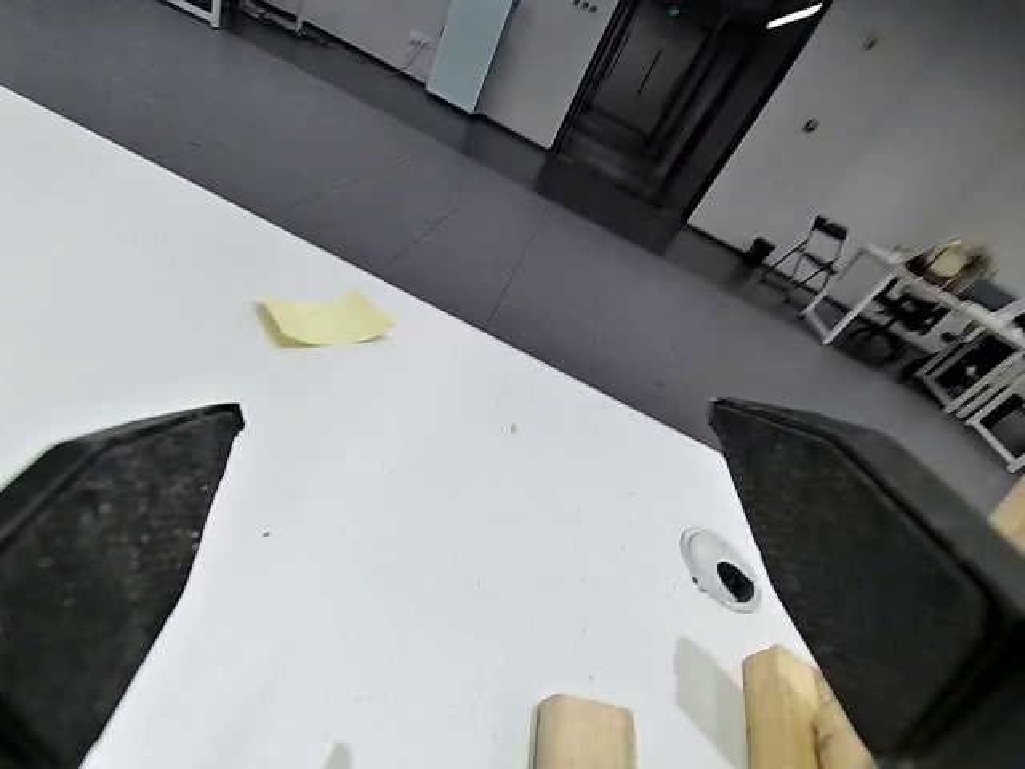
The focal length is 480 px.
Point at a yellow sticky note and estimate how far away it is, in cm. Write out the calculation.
Pixel: (346, 319)
Edges: (274, 324), (387, 315)
Span in pixels = sqrt((387 - 274)^2 + (324 - 315)^2) = 113 px
Real span: about 8.4 cm
Depth = focal length * real span / span in pixels = 480 * 8.4 / 113 = 35.7 cm
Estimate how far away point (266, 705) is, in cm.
17.2
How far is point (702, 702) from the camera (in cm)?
24.6
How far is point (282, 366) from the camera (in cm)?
30.2
